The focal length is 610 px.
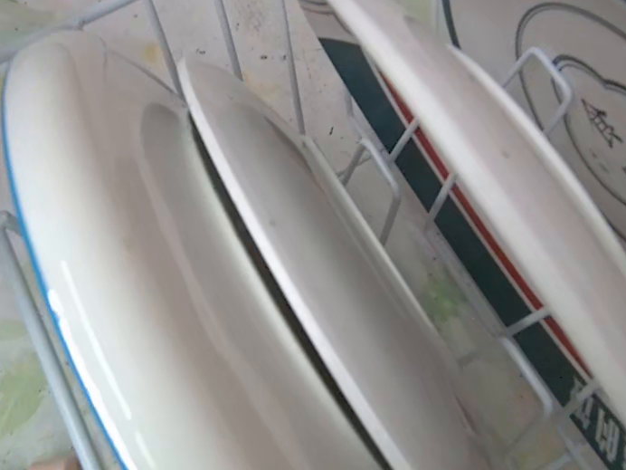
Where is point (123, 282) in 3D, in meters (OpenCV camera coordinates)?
(-0.029, 0.007, 0.090)

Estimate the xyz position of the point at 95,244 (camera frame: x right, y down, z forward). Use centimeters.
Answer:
(-3.4, 0.1, 9.2)

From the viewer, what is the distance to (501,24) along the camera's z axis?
8.73 inches

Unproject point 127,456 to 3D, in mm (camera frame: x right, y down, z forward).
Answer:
(-26, 29, 83)

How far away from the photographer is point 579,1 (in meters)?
0.18

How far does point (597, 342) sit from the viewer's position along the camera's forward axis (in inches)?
4.77

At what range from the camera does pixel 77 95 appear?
0.11 m

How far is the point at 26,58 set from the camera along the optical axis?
0.11 metres

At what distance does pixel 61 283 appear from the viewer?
0.09 meters

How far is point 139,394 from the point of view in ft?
0.28

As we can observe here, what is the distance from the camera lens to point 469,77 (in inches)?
5.89

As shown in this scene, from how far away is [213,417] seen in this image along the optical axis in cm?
8.6
